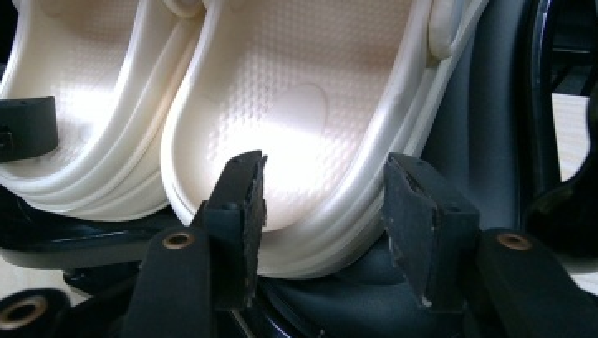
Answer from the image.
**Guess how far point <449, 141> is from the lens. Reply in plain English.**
The z-distance from the camera to point <449, 141> is 150 mm.

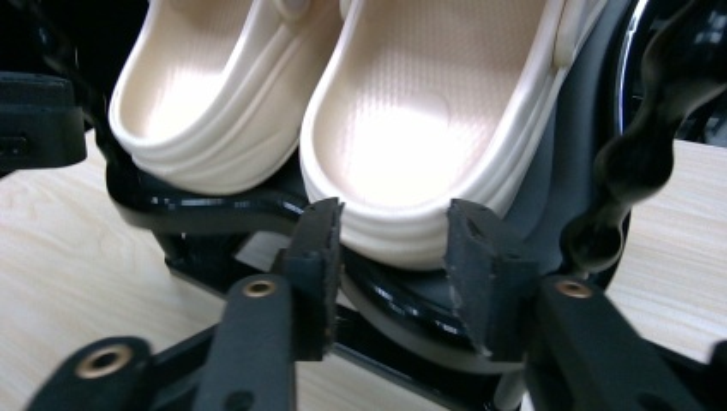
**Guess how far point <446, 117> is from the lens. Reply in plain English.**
The z-distance from the camera to point <446, 117> is 155 mm.

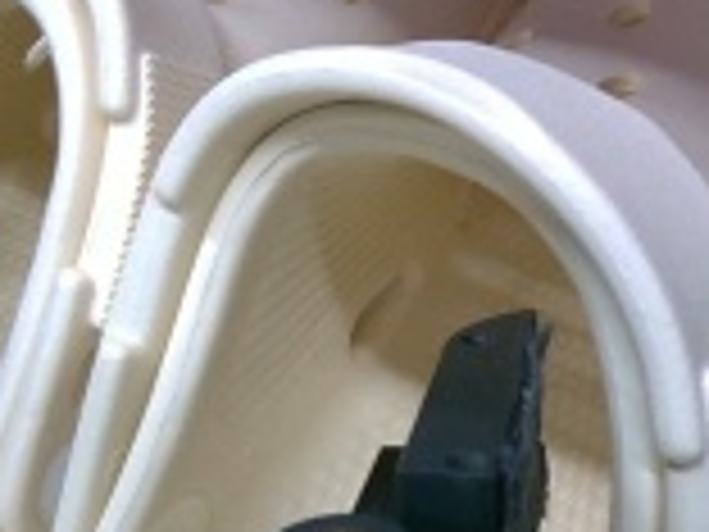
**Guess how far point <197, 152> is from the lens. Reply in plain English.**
The z-distance from the camera to point <197, 152> is 126 mm.

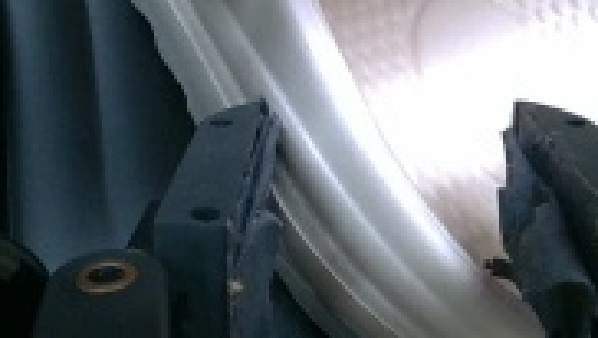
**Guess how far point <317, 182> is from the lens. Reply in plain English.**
The z-distance from the camera to point <317, 182> is 103 mm.

